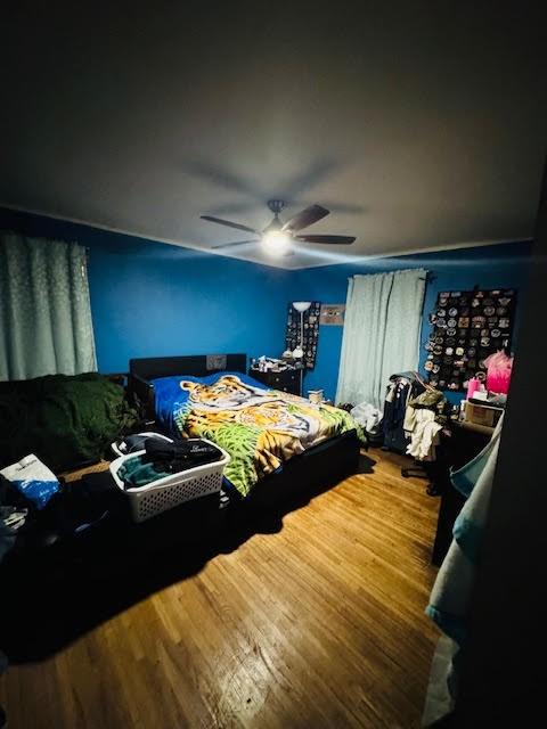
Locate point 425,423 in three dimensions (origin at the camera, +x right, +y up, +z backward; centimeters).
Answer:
(150, -58, -281)

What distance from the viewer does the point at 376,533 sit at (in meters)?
2.13

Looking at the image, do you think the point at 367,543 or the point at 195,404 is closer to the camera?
the point at 367,543

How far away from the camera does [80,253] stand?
3.04 metres

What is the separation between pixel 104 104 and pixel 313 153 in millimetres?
1092

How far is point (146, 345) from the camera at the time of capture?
12.3ft

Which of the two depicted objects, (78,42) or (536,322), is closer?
(536,322)

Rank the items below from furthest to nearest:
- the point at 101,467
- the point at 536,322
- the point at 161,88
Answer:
the point at 101,467 > the point at 161,88 > the point at 536,322

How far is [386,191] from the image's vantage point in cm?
210

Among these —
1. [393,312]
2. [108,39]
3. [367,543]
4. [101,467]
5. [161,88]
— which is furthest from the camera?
[393,312]

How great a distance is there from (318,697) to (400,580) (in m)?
0.82

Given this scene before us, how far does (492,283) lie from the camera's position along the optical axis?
3.06 meters

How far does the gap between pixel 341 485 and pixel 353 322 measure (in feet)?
7.79

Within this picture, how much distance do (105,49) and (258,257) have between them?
136 inches

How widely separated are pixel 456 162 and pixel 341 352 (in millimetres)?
2968

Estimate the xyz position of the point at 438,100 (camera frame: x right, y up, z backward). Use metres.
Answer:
(0.73, 1.16, -1.26)

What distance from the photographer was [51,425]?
2588 millimetres

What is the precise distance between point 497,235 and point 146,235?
384cm

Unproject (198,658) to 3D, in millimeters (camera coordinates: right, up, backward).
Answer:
(-337, -1328, -1288)

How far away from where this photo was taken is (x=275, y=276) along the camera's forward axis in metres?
5.00

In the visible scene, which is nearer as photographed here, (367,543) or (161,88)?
(161,88)

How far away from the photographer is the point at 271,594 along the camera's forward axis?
1618 mm

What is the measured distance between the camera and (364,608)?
61.3 inches
